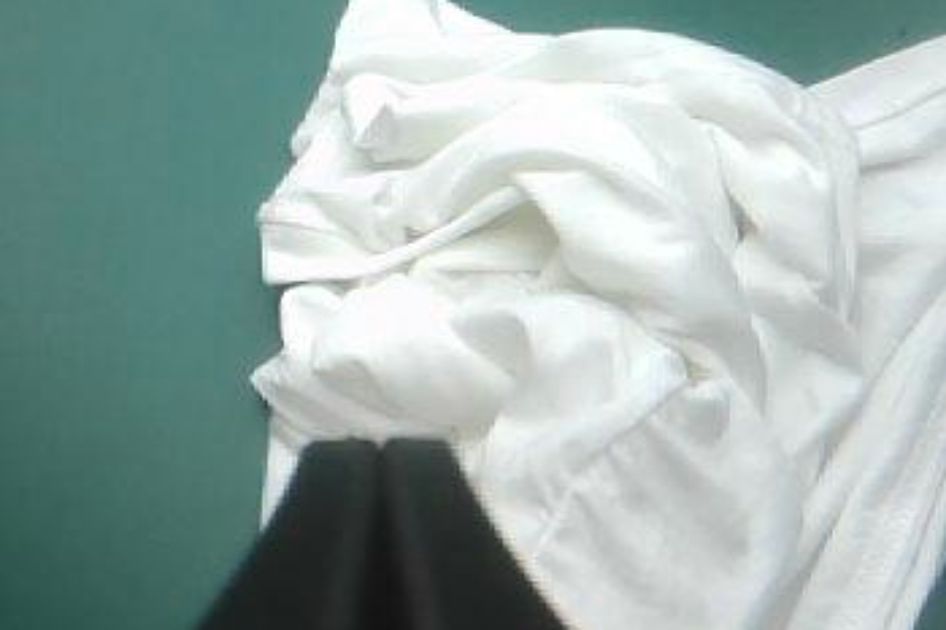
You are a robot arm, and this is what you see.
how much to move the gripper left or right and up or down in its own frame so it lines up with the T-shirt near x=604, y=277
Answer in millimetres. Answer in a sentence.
Aligning the claw with the T-shirt near x=604, y=277 in gripper coordinates takes 71 millimetres right and 101 millimetres down.

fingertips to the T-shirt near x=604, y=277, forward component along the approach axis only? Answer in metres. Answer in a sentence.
The remaining forward travel before the fingers are even with the T-shirt near x=604, y=277 is 0.272 metres.

